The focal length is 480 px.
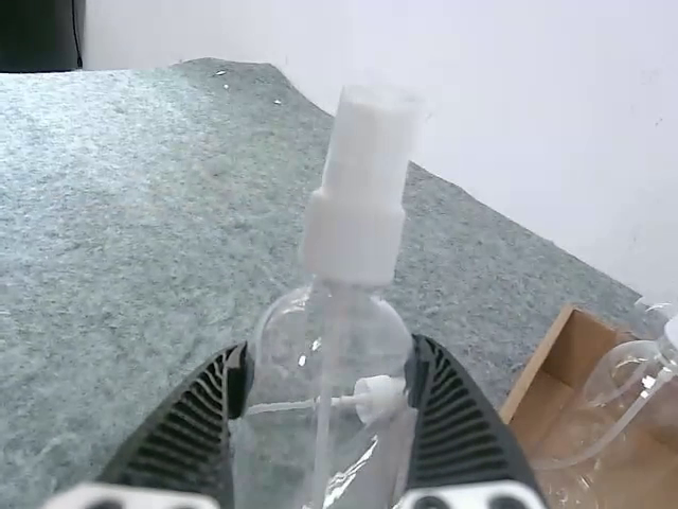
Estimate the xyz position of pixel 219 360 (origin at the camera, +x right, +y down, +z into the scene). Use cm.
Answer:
(-3.1, 2.5, 11.5)

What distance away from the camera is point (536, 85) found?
1.375 ft

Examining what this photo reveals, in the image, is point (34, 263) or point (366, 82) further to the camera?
point (366, 82)

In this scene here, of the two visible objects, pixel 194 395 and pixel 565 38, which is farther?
pixel 565 38

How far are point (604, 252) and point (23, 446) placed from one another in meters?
0.44

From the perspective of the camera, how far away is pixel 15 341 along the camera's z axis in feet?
0.78

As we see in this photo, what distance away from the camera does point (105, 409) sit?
21.9cm

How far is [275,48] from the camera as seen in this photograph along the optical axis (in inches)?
23.80

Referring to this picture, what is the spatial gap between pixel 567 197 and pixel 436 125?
149 millimetres

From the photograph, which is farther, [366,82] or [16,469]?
[366,82]

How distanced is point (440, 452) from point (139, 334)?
21.0 cm

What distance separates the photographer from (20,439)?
200mm

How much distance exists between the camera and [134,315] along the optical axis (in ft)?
0.87

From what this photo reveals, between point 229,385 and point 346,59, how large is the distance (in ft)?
1.64

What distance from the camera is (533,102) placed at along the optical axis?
1.394 ft

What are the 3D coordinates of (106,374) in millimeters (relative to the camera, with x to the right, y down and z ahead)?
(-117, 58, 233)

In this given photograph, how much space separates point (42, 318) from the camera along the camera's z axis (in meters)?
0.25
